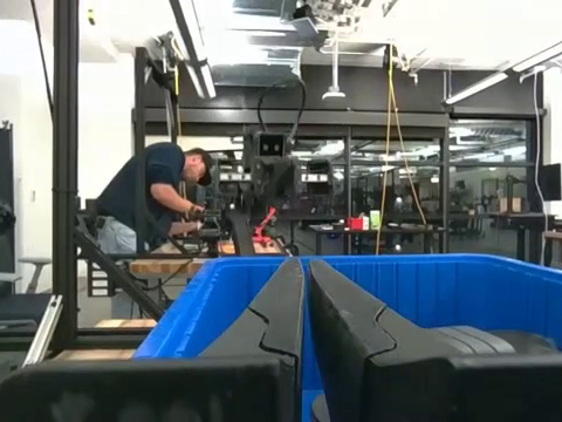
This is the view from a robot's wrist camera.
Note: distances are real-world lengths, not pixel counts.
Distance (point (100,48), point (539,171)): 4.49 metres.
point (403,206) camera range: 5.33 metres.
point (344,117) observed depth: 5.39 metres.
